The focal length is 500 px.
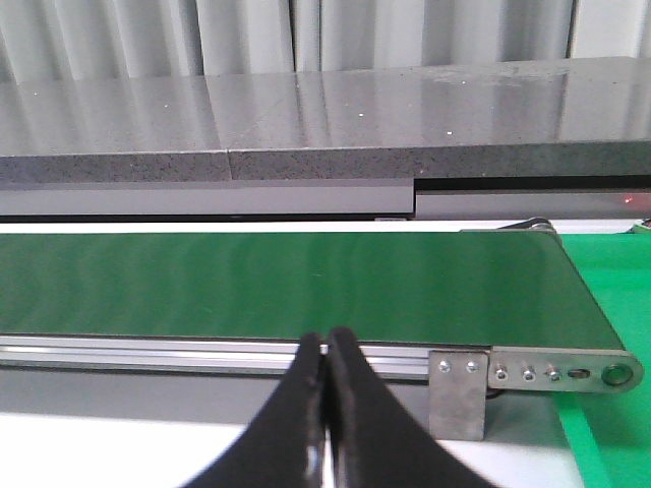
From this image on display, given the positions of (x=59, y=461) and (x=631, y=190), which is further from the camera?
(x=631, y=190)

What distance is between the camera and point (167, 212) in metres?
0.66

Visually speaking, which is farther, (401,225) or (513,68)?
(513,68)

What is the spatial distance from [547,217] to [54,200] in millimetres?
634

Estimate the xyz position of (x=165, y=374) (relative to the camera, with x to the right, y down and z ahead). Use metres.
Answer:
(-0.129, 0.111, 0.394)

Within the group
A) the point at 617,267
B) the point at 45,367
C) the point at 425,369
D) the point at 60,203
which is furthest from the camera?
the point at 60,203

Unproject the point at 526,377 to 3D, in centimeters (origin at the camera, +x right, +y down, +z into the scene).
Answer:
(11.2, 8.2, 28.6)

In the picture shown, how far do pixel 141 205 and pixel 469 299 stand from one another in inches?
18.95

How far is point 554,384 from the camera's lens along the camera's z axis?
286mm

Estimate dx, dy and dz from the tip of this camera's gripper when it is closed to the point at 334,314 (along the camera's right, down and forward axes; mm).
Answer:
(3, 22, 214)

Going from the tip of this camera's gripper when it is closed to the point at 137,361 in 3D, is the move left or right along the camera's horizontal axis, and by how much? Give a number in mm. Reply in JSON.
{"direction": "left", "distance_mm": 129}

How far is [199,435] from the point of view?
0.34 m

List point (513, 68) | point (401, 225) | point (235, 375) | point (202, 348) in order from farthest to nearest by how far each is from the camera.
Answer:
point (513, 68) → point (401, 225) → point (235, 375) → point (202, 348)

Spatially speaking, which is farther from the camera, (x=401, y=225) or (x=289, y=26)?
(x=289, y=26)

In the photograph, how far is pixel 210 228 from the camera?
2.085ft

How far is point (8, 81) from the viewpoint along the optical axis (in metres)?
1.30

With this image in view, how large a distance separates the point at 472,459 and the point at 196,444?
0.581 feet

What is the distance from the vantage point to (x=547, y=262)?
37.0cm

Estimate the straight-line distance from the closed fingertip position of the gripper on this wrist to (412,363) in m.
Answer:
0.20

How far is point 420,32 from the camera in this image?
1.10m

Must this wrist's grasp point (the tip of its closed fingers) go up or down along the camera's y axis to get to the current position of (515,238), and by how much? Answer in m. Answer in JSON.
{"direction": "up", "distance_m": 0.028}

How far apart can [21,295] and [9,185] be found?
0.36 meters

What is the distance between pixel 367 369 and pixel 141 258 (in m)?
0.37

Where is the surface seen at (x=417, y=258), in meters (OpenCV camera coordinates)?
(0.069, 0.020, 0.389)

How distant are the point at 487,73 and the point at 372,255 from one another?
2.341ft

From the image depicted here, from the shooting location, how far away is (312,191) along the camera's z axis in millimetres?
622

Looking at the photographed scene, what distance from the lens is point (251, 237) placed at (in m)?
0.44
